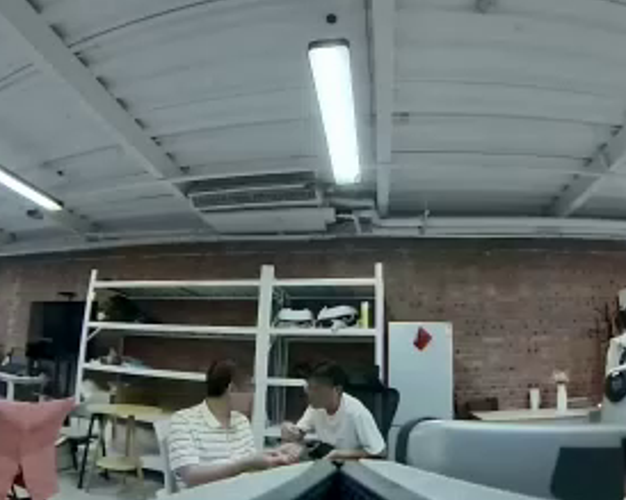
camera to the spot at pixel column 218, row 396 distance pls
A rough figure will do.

1.5 m

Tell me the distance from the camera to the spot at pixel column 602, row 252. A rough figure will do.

3.4 m

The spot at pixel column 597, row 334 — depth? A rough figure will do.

3.1 m

